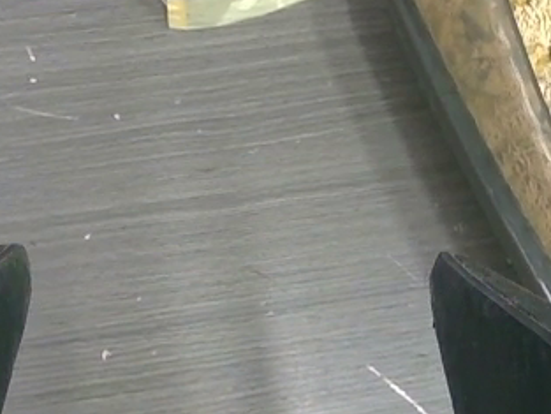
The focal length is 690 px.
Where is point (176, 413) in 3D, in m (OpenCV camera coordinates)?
(-0.052, 0.108, 0.361)

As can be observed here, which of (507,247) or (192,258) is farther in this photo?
(192,258)

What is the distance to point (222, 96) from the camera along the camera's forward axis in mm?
407

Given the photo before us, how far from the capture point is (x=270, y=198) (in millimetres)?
394

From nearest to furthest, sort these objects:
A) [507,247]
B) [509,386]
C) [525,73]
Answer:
[509,386] → [525,73] → [507,247]

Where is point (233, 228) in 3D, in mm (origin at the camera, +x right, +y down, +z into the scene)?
(-24, 12, 388)

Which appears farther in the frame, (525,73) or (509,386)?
(525,73)

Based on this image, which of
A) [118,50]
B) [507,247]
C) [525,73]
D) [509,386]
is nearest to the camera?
[509,386]

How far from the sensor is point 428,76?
0.356 m

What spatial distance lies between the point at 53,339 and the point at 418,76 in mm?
239

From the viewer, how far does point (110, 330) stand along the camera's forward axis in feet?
1.207

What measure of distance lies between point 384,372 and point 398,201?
0.096 m

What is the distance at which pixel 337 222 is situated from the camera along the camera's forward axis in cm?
39.4

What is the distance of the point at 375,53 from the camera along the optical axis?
1.387 feet

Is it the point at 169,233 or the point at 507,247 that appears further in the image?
the point at 169,233

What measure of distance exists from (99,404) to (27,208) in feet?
0.376

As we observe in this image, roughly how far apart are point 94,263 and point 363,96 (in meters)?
0.185

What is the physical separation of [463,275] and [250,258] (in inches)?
10.14

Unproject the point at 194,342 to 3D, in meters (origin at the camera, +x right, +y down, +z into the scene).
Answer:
(-0.044, 0.073, 0.370)

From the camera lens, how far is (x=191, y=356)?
36.8 cm

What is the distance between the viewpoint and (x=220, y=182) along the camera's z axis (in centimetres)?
39.4

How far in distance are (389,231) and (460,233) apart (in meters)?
0.041

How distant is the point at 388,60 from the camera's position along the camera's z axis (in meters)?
0.422
